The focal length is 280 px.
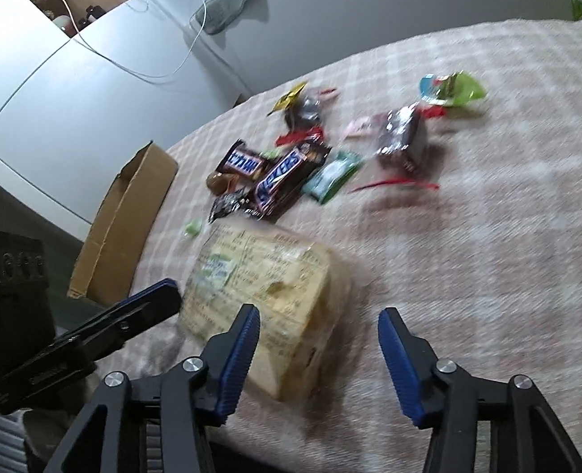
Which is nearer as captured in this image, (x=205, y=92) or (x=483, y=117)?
(x=483, y=117)

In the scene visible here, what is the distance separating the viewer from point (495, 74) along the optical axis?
6.02 inches

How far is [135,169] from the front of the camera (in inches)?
17.69

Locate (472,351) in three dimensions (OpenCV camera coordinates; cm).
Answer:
(8.0, 5.2, 9.5)

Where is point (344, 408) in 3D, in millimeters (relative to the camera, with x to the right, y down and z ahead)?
(25, 86, 117)

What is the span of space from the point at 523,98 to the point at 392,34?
600 mm

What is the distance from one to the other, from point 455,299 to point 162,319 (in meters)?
0.158

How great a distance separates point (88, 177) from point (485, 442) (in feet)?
2.099

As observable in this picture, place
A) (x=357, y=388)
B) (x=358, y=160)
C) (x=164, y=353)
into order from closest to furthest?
(x=357, y=388)
(x=358, y=160)
(x=164, y=353)

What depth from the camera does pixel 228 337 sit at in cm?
9.2

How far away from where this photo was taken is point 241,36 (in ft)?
2.098

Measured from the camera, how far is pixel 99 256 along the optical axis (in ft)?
0.934

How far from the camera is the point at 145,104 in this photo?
0.544 m

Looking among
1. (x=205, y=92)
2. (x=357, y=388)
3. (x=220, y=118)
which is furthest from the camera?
(x=205, y=92)

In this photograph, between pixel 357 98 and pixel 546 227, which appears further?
pixel 357 98

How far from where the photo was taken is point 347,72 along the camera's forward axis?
0.271 metres

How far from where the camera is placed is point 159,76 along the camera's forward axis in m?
0.572

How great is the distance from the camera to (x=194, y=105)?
2.209 ft

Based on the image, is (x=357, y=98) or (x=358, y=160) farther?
(x=357, y=98)

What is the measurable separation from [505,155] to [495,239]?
0.061 meters

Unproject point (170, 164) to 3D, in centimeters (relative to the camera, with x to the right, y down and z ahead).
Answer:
(-19.3, -11.4, 40.0)

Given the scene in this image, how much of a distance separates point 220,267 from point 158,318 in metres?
0.051

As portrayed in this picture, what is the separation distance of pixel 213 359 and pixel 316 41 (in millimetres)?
796
